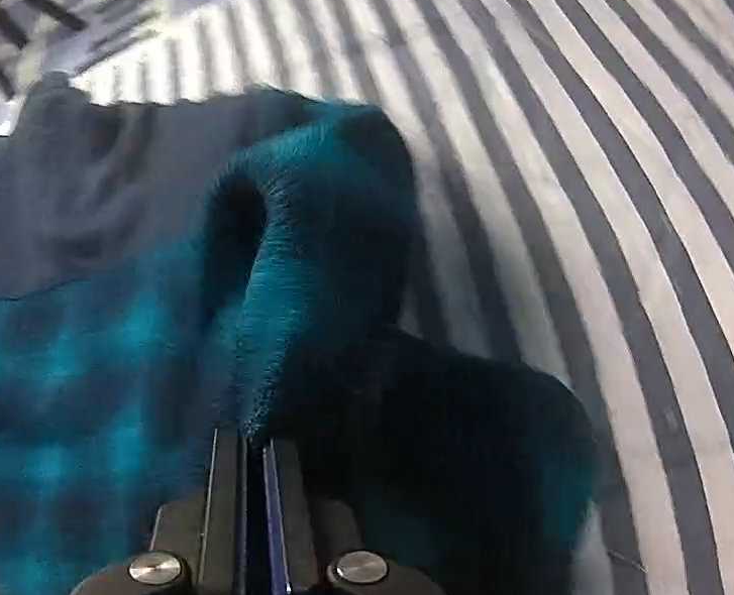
Distance of point column 355, row 29 from camera < 19 centimeters? -> nope
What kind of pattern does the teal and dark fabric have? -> It has a blurry plaid or checked pattern.
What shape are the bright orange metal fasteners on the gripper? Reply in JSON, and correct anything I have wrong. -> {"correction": "The fasteners are silver, not bright orange", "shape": "round"}
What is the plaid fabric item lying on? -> It is lying on a striped cloth surface.
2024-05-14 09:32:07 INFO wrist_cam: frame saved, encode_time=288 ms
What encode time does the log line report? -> The log line reports an encode time of 288 ms.
If I'm looking through this camera, how far away is the fleece garment at pixel column 56, row 388? Measure in centimeters. Leave out the unit. -> 25.4
